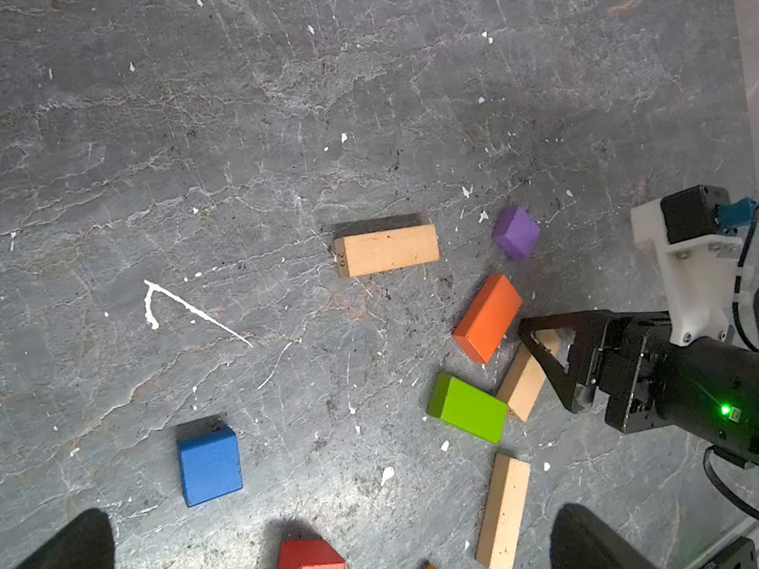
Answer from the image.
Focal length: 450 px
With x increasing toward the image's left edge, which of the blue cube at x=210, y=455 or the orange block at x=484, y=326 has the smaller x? the orange block
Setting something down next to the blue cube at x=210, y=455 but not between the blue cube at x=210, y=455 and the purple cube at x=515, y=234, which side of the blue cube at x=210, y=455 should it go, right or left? left
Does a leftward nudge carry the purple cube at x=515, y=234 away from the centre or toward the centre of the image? toward the centre
